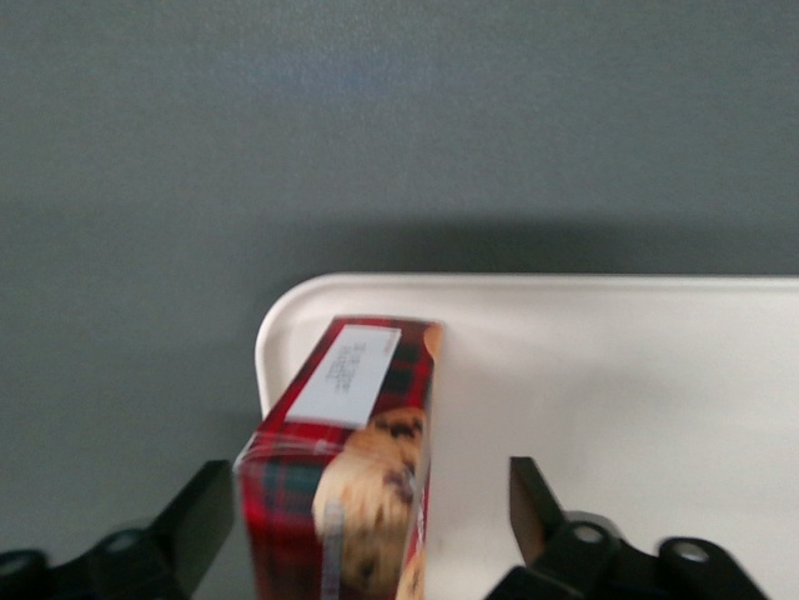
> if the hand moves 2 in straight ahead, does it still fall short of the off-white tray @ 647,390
no
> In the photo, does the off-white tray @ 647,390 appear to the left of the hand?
no
